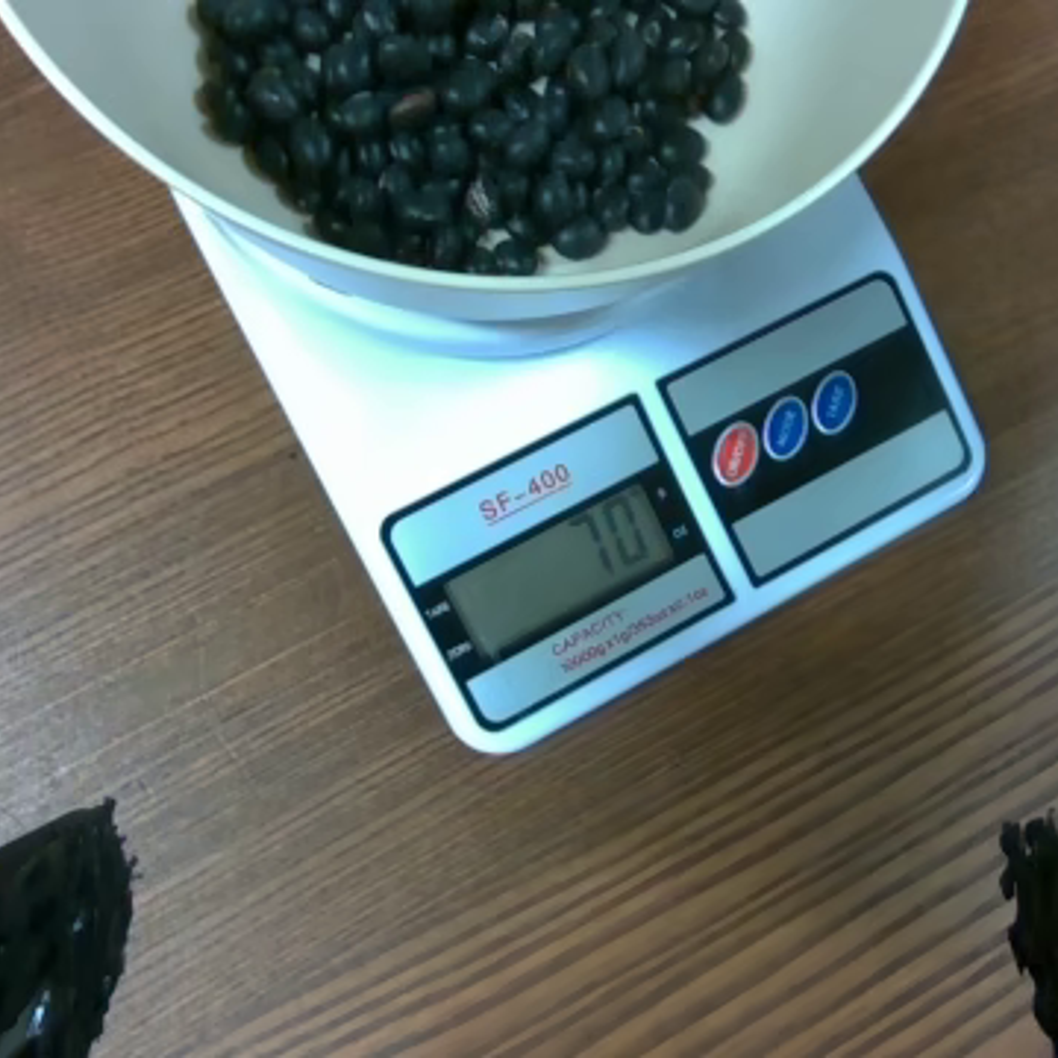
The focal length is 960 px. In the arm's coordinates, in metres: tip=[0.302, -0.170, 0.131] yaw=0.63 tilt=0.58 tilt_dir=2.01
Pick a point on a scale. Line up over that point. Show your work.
Scale: pixel (601, 495)
Where the gripper would land: (518, 737)
Offset right in the picture: about 0.018 m
Offset up in the picture: about 0.056 m
Picture right, in the arm's axes = (cos(yaw), sin(yaw)) = (cos(0.63), sin(0.63)) = (0.808, 0.589)
Picture up, in the arm's axes = (-sin(yaw), cos(yaw)) = (-0.589, 0.808)
Move = offset right * picture right + offset up * picture up = 0.018 * (0.808, 0.589) + 0.056 * (-0.589, 0.808) = (-0.018, 0.056) m
Goal = tip + move = (0.302, -0.170) + (-0.018, 0.056) = (0.284, -0.114) m
Length of the move = sqrt((-0.018)^2 + 0.056^2) = 0.059 m
Lined up before moving (within 0.02 m)? 0.059 >= 0.02, so no
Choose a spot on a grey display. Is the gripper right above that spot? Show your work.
Grey display: pixel (595, 556)
Where the gripper would land: (518, 737)
Offset right in the picture: about 0.017 m
Offset up in the picture: about 0.042 m
Picture right, in the arm's axes = (cos(yaw), sin(yaw)) = (cos(0.63), sin(0.63)) = (0.808, 0.589)
Picture up, in the arm's axes = (-sin(yaw), cos(yaw)) = (-0.589, 0.808)
Move = offset right * picture right + offset up * picture up = 0.017 * (0.808, 0.589) + 0.042 * (-0.589, 0.808) = (-0.011, 0.044) m
Goal = tip + move = (0.302, -0.170) + (-0.011, 0.044) = (0.291, -0.126) m
Length of the move = sqrt((-0.011)^2 + 0.044^2) = 0.045 m
Lined up (within 0.02 m)? 0.045 >= 0.02, so no
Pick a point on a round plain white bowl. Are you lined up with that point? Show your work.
Round plain white bowl: pixel (847, 54)
Where the gripper would land: (518, 737)
Offset right in the picture: about 0.057 m
Offset up in the picture: about 0.134 m
Picture right, in the arm's axes = (cos(yaw), sin(yaw)) = (cos(0.63), sin(0.63)) = (0.808, 0.589)
Picture up, in the arm's axes = (-sin(yaw), cos(yaw)) = (-0.589, 0.808)
Move = offset right * picture right + offset up * picture up = 0.057 * (0.808, 0.589) + 0.134 * (-0.589, 0.808) = (-0.033, 0.142) m
Goal = tip + move = (0.302, -0.170) + (-0.033, 0.142) = (0.269, -0.028) m
Length of the move = sqrt((-0.033)^2 + 0.142^2) = 0.146 m
Lined up (within 0.02 m)? 0.146 >= 0.02, so no
